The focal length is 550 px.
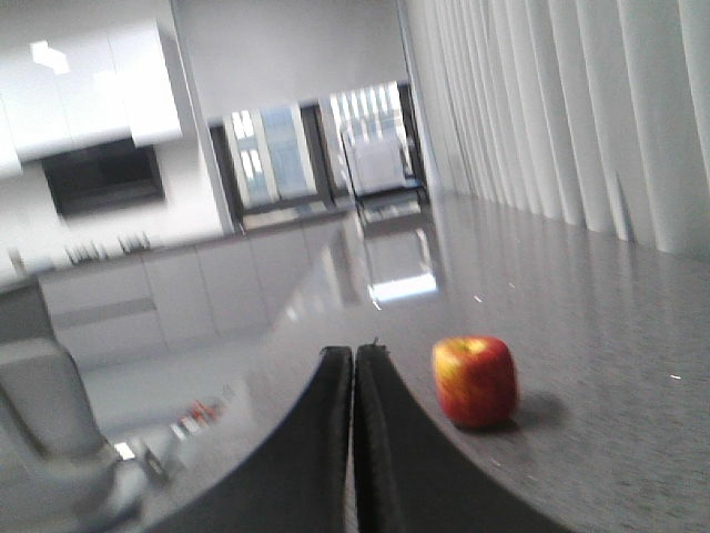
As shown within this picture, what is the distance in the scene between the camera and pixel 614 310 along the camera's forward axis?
26.28 inches

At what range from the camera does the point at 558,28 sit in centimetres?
112.2

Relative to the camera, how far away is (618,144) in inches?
39.13

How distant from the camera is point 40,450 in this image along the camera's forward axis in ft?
3.909

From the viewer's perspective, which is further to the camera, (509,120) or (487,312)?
(509,120)

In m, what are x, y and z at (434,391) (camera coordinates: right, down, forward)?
(0.081, 0.142, 0.546)

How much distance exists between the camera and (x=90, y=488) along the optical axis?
1.276m

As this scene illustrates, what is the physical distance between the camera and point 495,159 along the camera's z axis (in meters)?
1.969

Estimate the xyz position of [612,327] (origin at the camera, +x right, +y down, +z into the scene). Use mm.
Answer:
(289, 87, 612)

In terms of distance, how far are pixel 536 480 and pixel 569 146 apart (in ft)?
3.397

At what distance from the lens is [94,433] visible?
1.243m

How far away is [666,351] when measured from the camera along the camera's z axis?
0.524 metres

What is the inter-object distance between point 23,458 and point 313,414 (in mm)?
1352

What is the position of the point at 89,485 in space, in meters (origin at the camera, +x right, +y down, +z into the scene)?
(-0.602, 0.543, 1.263)

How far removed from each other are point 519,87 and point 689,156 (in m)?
0.759

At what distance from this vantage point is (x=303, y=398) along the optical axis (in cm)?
10.0

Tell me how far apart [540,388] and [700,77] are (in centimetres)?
47.2

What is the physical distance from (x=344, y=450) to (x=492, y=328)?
2.093 ft

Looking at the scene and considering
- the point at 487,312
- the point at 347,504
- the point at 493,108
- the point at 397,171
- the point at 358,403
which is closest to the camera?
the point at 358,403

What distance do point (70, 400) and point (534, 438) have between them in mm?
1097

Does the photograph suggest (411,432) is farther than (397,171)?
No

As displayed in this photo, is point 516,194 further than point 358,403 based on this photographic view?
Yes

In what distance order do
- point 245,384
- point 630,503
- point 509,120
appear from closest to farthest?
1. point 630,503
2. point 245,384
3. point 509,120
